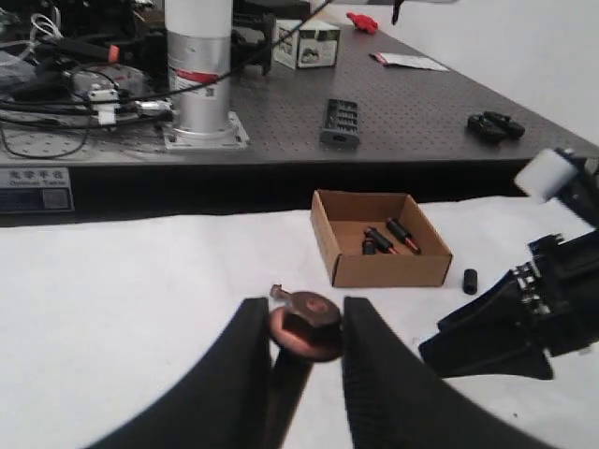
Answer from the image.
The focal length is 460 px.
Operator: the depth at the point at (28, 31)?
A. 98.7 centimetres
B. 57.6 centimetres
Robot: A
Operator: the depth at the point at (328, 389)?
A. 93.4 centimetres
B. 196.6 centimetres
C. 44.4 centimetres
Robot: C
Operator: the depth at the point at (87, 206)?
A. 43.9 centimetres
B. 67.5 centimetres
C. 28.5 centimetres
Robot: B
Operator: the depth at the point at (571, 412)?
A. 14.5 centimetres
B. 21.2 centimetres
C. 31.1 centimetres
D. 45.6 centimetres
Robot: D
